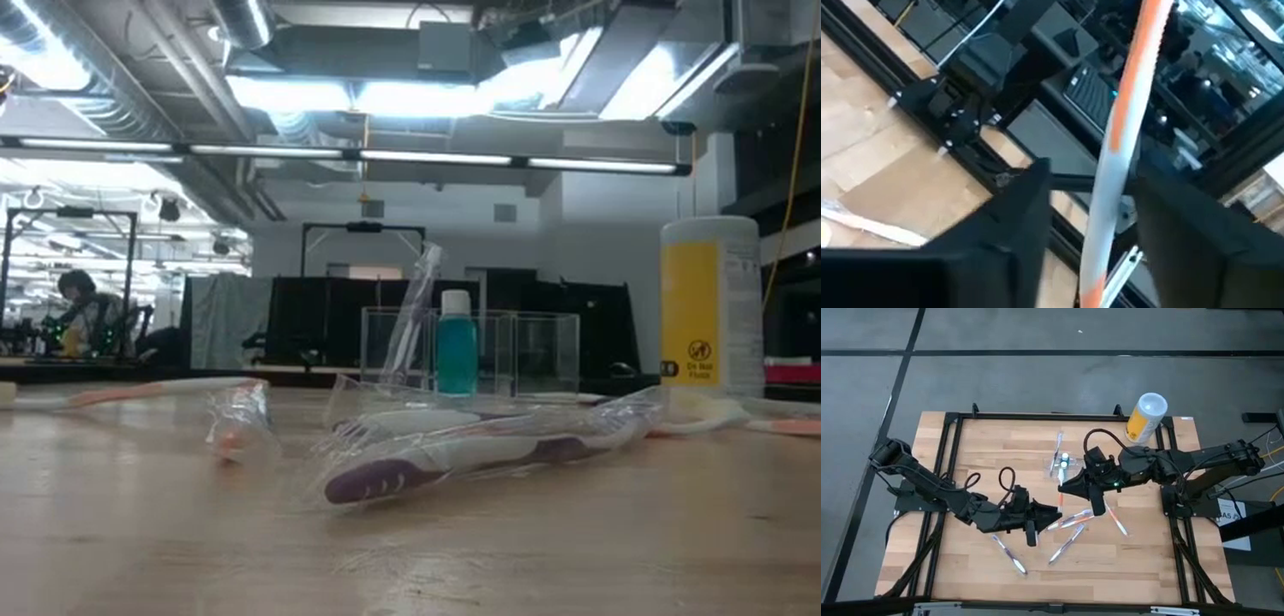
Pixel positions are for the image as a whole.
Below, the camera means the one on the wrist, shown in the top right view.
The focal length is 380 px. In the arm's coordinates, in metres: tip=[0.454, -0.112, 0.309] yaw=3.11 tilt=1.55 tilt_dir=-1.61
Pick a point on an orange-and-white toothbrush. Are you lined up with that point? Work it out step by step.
Orange-and-white toothbrush: at (1140, 46)
Going straight down, the gripper lands at: (1091, 175)
Gap right in the image ≈ -0.014 m (as if seen from straight overhead; perspective puts the point's pixel right of the landing spot)
Gap up in the image ≈ 0.013 m
Image right, in the arm's axes = (cos(yaw), sin(yaw)) = (cos(3.11), sin(3.11)) = (-1.000, 0.032)
Image up, in the arm's axes = (-sin(yaw), cos(yaw)) = (-0.032, -1.000)
Move = gap right * image right + gap up * image up = -0.014 * (-1.000, 0.032) + 0.013 * (-0.032, -1.000) = (0.014, -0.013) m
Goal = tip + move = (0.454, -0.112) + (0.014, -0.013) = (0.468, -0.125) m
Length of the move = sqrt(0.014^2 + (-0.013)^2) = 0.019 m
Lined up (within 0.02 m)? 0.019 < 0.02, so yes
